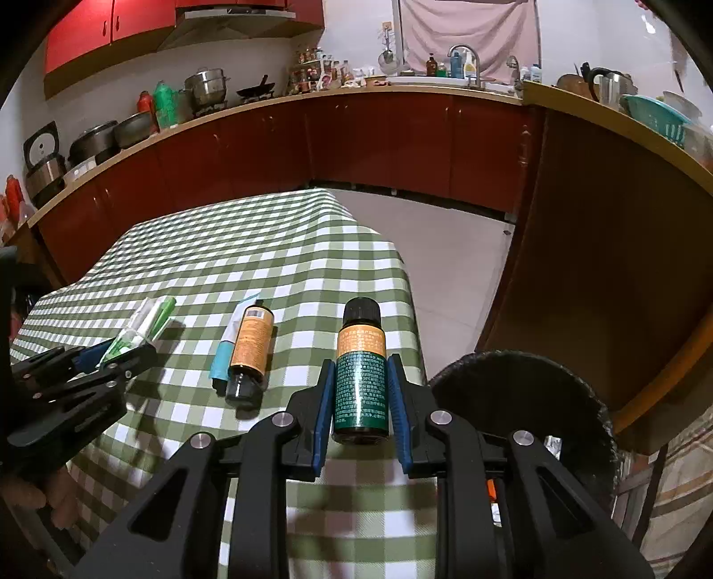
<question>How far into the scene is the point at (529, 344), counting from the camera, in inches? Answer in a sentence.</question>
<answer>The point at (529, 344) is at a depth of 23.7 inches.</answer>
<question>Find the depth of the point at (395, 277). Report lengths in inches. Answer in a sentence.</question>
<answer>The camera's distance to the point at (395, 277) comes out to 9.0 inches.</answer>
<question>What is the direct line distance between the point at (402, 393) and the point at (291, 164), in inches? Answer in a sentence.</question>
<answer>The direct distance between the point at (402, 393) and the point at (291, 164) works out to 77.7 inches.</answer>
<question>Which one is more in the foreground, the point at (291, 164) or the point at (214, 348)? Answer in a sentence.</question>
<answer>From the camera's viewpoint, the closer of the point at (291, 164) and the point at (214, 348) is the point at (214, 348).</answer>
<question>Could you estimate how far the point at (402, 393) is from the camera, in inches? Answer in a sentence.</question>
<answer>The camera sees the point at (402, 393) at a depth of 3.7 inches.</answer>
